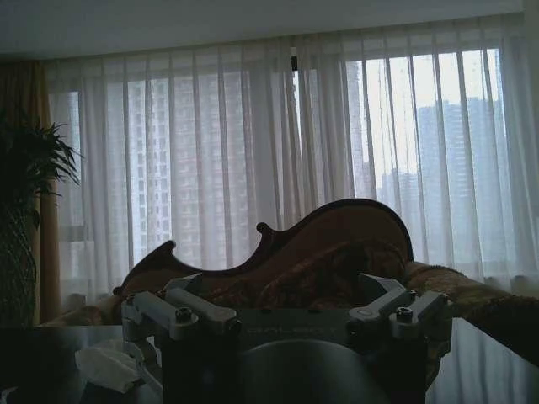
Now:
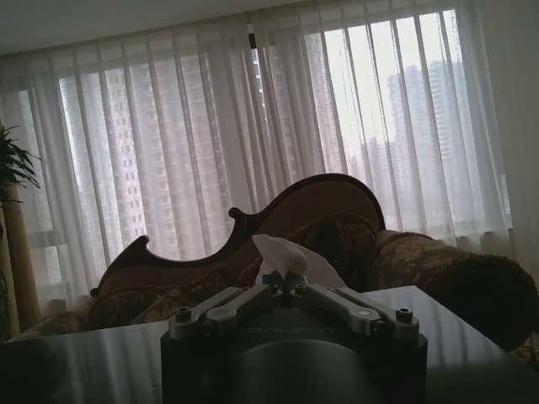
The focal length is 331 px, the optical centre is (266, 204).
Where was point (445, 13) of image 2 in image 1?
[489, 51]
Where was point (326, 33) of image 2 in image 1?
[367, 61]
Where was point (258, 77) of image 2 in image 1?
[296, 98]
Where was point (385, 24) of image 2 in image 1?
[427, 57]
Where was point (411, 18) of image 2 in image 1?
[453, 54]
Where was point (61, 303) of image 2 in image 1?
[81, 298]
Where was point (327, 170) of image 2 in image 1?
[356, 195]
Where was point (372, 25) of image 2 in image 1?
[414, 58]
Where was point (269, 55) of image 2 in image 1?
[309, 79]
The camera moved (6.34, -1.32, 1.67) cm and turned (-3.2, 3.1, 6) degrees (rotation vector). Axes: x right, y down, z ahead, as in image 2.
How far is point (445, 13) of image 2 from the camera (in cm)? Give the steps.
Same point in image 1: (489, 51)
Lens distortion: small
Corrected for the turn = (489, 51) rotated by (3.2, -3.1, -6) degrees = (452, 12)
Parallax in x = 452 - 445 = 7 px, too small to triangulate
Depth ≈ 230.1 cm
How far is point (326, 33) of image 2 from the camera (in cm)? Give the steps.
Same point in image 1: (367, 61)
Lens distortion: small
Corrected for the turn = (367, 61) rotated by (3.2, -3.1, -6) degrees = (334, 32)
Parallax in x = 334 - 326 = 8 px, too small to triangulate
Depth ≈ 234.3 cm
